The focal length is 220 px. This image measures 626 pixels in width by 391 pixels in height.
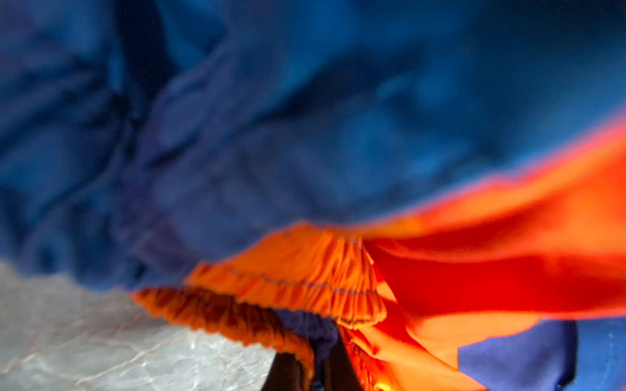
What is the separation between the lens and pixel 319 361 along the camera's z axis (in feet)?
0.222

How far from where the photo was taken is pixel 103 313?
70 mm

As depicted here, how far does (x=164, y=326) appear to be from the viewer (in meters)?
0.081

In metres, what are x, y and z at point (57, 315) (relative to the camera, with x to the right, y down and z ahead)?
(-0.076, 0.034, 0.065)

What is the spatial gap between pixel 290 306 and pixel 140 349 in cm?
5.9

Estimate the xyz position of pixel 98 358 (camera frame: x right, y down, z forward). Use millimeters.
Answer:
(-73, 53, 75)

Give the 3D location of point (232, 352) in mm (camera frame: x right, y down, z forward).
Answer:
(-35, 66, 98)

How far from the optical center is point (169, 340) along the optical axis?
0.083 meters

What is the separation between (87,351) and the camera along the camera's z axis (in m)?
0.073

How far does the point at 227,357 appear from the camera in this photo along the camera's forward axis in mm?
98

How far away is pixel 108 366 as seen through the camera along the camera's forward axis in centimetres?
7.7

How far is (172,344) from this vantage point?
0.084 m

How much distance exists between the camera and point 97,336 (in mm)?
72
